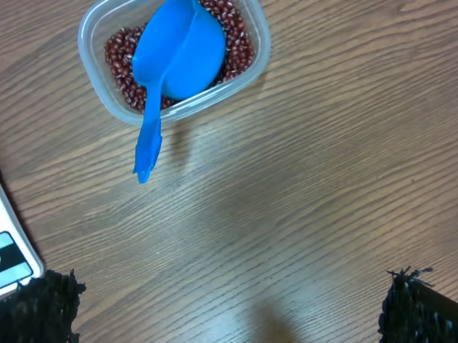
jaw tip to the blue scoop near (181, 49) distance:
21.2 centimeters
